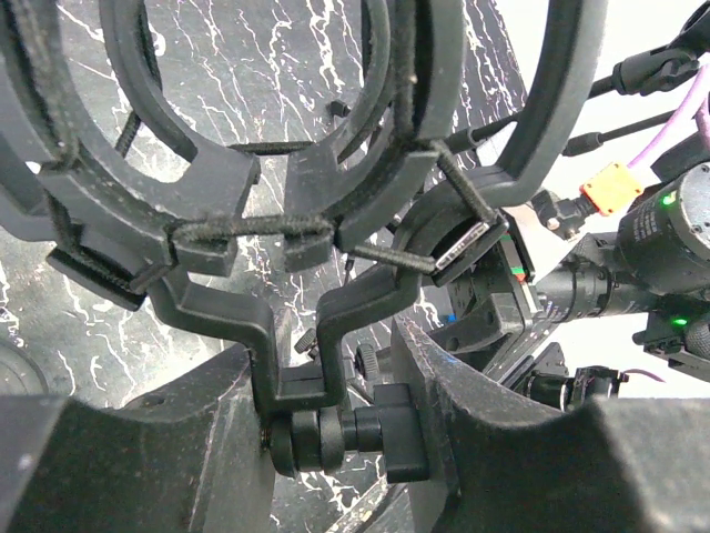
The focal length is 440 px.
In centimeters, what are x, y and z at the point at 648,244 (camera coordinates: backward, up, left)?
(-23.4, 1.4, -16.4)

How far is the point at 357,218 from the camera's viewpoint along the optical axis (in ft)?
0.23

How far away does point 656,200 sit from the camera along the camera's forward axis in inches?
9.02

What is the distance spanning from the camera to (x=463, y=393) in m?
0.08

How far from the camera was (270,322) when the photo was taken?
9.6 centimetres

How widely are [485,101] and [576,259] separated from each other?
468 mm

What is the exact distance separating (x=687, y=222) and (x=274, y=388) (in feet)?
0.73

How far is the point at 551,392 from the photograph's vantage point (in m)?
0.65

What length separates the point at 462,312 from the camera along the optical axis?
0.30m

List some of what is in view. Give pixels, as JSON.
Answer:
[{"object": "elastic-strung rings", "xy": [200, 183]}]

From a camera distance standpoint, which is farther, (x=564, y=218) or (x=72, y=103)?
(x=564, y=218)

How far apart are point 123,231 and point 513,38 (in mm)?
812

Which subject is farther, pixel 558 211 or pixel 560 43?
pixel 558 211

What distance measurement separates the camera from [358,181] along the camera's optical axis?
0.07 m

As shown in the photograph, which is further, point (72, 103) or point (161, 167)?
point (161, 167)

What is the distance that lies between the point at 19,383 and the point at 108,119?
214 millimetres

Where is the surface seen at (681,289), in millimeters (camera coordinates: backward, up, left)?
(-239, -11, -187)

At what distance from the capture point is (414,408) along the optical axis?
7.1 cm
